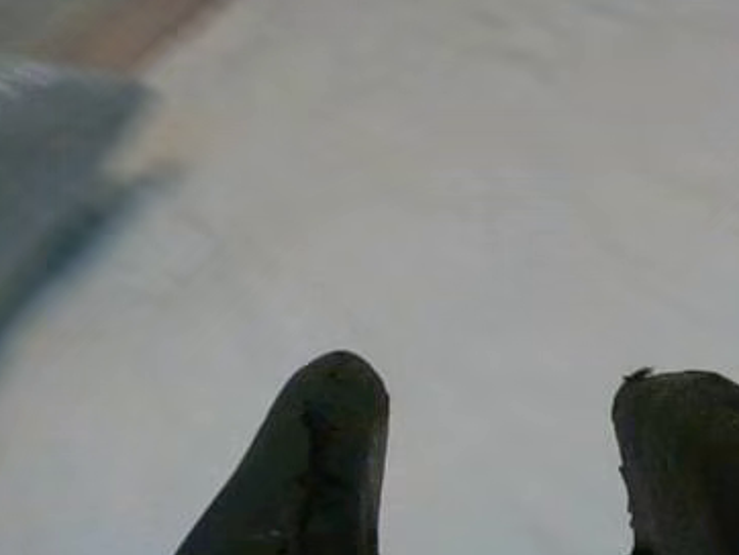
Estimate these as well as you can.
Prompt: between the point at (x=517, y=413) and the point at (x=233, y=56) which is further from camera
Response: the point at (x=233, y=56)

Prompt: Need depth of the point at (x=56, y=256) from the camera.
Response: about 0.620 m

Prompt: the point at (x=62, y=390) vs the point at (x=639, y=388), which is further away
Response: the point at (x=62, y=390)

Prompt: Work out how far the point at (x=233, y=56) is from the point at (x=56, y=256).
Response: about 0.398 m

Prompt: So how far away from us is the point at (x=633, y=468) in this picture?
Response: about 0.091 m

Prompt: Check whether the distance from the camera to the point at (x=268, y=443) exceeds 0.2 m. Return a boolean.
Response: false

